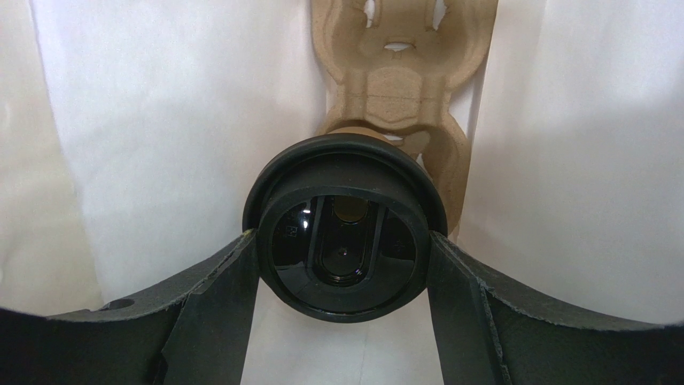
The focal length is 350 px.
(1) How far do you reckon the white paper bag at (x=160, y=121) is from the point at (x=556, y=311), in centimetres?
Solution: 23.5 centimetres
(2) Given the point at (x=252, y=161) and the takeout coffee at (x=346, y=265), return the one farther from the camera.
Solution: The point at (x=252, y=161)
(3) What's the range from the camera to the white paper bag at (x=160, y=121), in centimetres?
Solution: 22.2 centimetres
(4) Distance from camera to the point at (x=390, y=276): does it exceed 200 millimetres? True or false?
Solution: False
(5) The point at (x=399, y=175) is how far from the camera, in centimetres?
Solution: 13.5 centimetres
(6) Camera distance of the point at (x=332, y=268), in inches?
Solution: 5.6 inches
